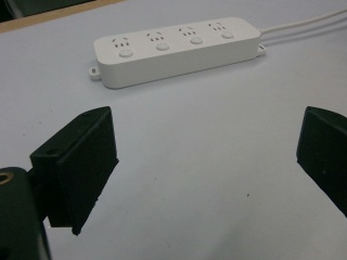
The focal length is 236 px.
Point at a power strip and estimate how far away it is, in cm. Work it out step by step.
Location: (178, 51)
Opposite edges: (98, 65), (260, 39)
Span in pixels = sqrt((260 - 98)^2 + (65 - 39)^2) = 164 px
Real span ≈ 19.6 cm
Depth = focal length * real span / span in pixels = 236 * 19.6 / 164 = 28.2 cm
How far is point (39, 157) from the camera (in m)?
0.07
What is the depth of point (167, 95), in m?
0.26
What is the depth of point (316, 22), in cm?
40.2
